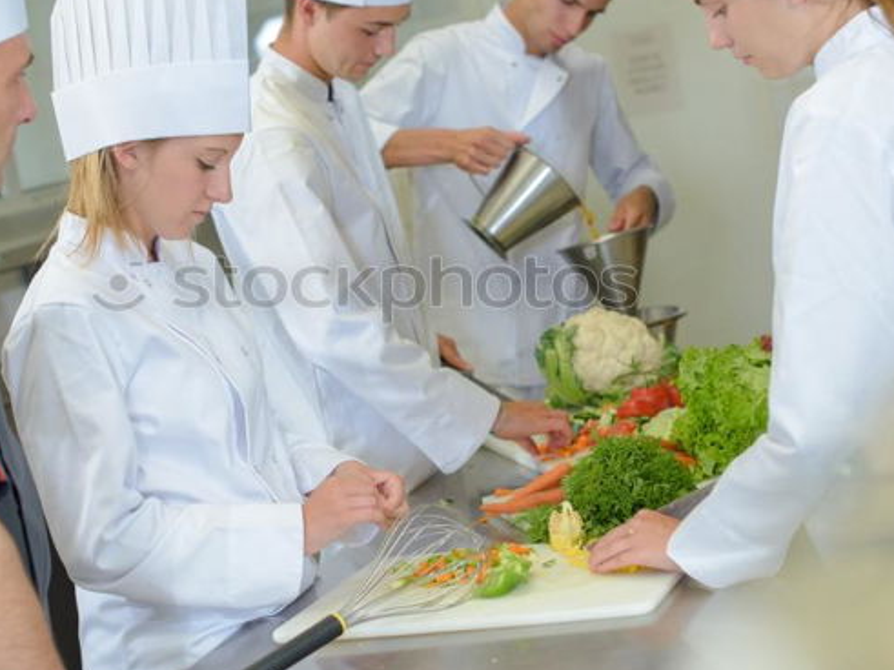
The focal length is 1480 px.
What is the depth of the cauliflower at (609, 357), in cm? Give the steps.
Endpoints: (544, 379), (663, 340)
Physical size ≈ 19.3 cm
Size in pixels = sqrt((663 - 544)^2 + (379 - 340)^2) = 125 px
Depth = focal length * physical size / size in pixels = 1480 * 19.3 / 125 = 228.5 cm
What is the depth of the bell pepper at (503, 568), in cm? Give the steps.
Endpoints: (481, 574), (531, 574)
Physical size ≈ 5.1 cm
Size in pixels = 531 - 481 = 50 px
Depth = focal length * physical size / size in pixels = 1480 * 5.1 / 50 = 151.0 cm
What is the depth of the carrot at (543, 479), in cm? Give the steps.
Endpoints: (516, 494), (564, 462)
Physical size ≈ 7.5 cm
Size in pixels = sqrt((564 - 516)^2 + (494 - 462)^2) = 58 px
Depth = focal length * physical size / size in pixels = 1480 * 7.5 / 58 = 191.4 cm
